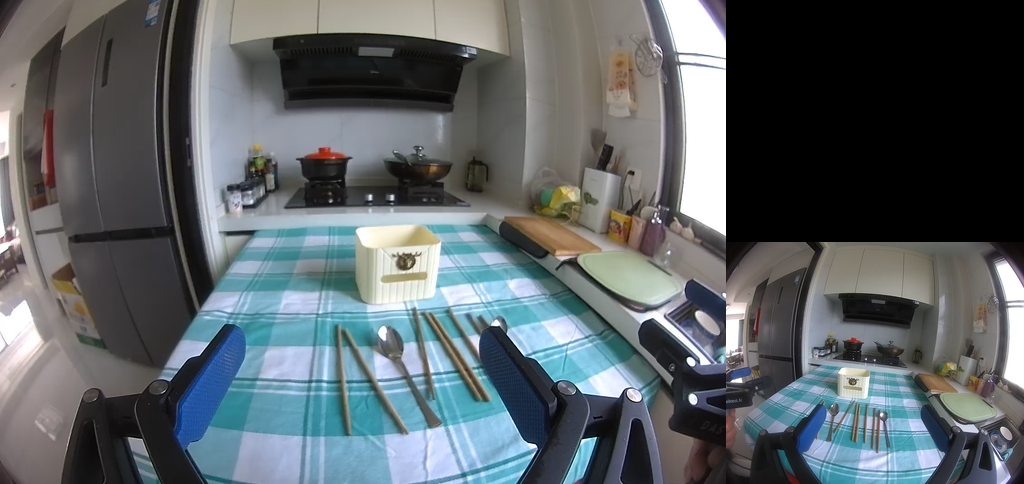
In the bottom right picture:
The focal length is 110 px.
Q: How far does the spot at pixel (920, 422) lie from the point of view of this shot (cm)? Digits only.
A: 43.4
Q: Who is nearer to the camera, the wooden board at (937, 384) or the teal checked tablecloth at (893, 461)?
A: teal checked tablecloth
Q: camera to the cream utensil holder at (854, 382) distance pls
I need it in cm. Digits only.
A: 55.4
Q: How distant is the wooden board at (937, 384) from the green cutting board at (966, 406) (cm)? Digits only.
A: 28.4
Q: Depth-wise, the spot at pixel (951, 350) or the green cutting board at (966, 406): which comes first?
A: green cutting board at (966, 406)
